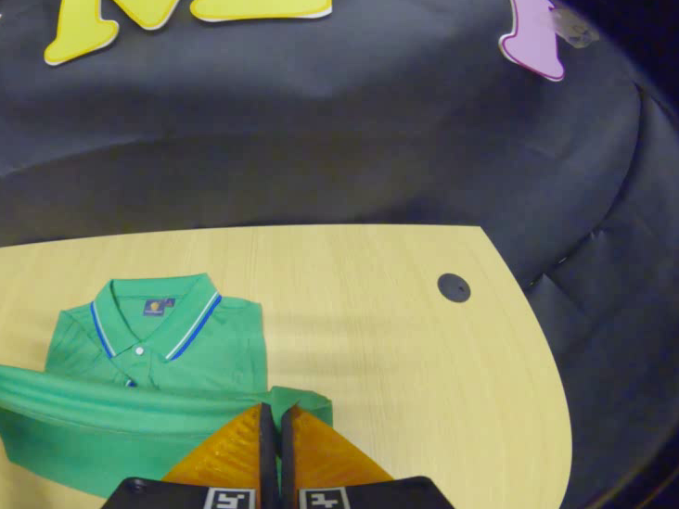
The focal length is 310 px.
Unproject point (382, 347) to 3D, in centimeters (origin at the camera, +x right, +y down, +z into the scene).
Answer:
(5.4, 11.9, 32.7)

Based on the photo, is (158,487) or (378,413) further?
(378,413)

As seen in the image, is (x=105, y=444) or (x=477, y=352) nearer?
(x=105, y=444)

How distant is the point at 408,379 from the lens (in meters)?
0.299

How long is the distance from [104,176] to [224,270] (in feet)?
0.791

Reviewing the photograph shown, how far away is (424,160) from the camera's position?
400 millimetres

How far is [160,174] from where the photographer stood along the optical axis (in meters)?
0.336

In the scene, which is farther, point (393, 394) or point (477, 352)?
point (477, 352)

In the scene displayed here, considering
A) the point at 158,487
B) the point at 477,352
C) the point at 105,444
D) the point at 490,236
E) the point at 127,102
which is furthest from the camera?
the point at 490,236

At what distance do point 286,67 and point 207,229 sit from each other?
12.09 inches

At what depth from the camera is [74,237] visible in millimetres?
378

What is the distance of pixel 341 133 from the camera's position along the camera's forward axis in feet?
1.133

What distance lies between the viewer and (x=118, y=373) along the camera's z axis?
23.4 centimetres

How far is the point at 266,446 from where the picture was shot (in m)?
0.089

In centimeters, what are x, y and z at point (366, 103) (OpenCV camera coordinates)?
(4.3, -20.4, 31.1)

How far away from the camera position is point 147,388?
0.226 metres

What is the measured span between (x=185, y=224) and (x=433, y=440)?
0.480 meters

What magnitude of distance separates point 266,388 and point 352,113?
363 millimetres

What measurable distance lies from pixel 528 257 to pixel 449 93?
46.7 cm

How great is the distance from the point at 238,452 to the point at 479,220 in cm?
56.4

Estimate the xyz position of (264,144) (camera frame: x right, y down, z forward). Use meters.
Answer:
(-0.085, -0.158, 0.337)

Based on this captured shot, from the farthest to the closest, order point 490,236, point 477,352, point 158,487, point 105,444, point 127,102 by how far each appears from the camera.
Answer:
point 490,236 > point 477,352 > point 127,102 > point 105,444 > point 158,487

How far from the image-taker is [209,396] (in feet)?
0.788
